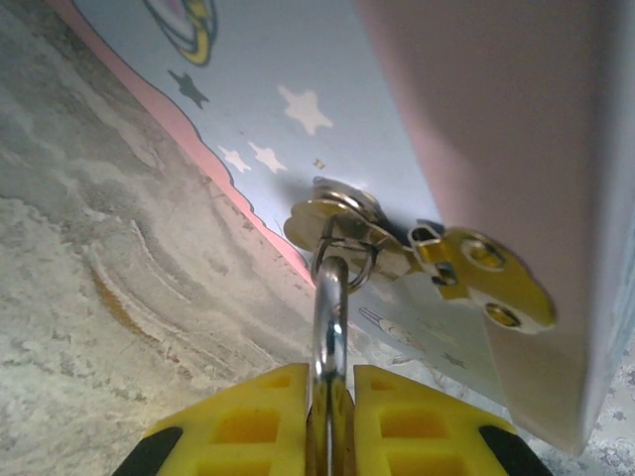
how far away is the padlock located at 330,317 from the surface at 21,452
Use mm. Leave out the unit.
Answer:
67
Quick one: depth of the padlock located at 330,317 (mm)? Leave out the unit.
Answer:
60
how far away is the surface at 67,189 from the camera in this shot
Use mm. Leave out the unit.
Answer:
68
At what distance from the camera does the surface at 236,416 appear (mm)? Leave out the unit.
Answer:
71
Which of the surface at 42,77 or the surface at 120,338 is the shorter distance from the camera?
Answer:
surface at 42,77
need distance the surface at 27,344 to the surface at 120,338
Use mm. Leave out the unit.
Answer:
16
